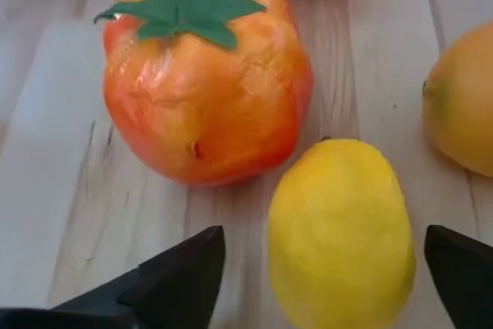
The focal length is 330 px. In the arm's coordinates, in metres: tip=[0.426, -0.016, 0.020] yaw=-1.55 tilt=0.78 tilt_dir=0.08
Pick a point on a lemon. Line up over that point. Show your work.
Lemon: pixel (342, 258)
Spot straight below the gripper: (325, 243)
Offset right in the picture: about 0.004 m
Offset up in the picture: about -0.009 m
Picture right, in the arm's axes = (cos(yaw), sin(yaw)) = (cos(-1.55), sin(-1.55)) = (0.021, -1.000)
Picture up, in the arm's axes = (-sin(yaw), cos(yaw)) = (1.000, 0.021)
Move = offset right * picture right + offset up * picture up = 0.004 * (0.021, -1.000) + (-0.009) * (1.000, 0.021) = (-0.009, -0.004) m
New position = tip + move = (0.426, -0.016) + (-0.009, -0.004) = (0.417, -0.020) m
Length of the move = sqrt((-0.009)^2 + (-0.004)^2) = 0.010 m
Lined up already (within 0.02 m)? 0.010 < 0.02, so yes
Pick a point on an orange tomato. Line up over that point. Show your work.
Orange tomato: pixel (207, 102)
Spot straight below the gripper: (325, 243)
Offset right in the picture: about -0.034 m
Offset up in the picture: about 0.035 m
Picture right, in the arm's axes = (cos(yaw), sin(yaw)) = (cos(-1.55), sin(-1.55)) = (0.021, -1.000)
Picture up, in the arm's axes = (-sin(yaw), cos(yaw)) = (1.000, 0.021)
Move = offset right * picture right + offset up * picture up = -0.034 * (0.021, -1.000) + 0.035 * (1.000, 0.021) = (0.034, 0.035) m
New position = tip + move = (0.426, -0.016) + (0.034, 0.035) = (0.460, 0.019) m
Length of the move = sqrt(0.034^2 + 0.035^2) = 0.049 m
Lined up already (within 0.02 m)? 0.049 >= 0.02, so no
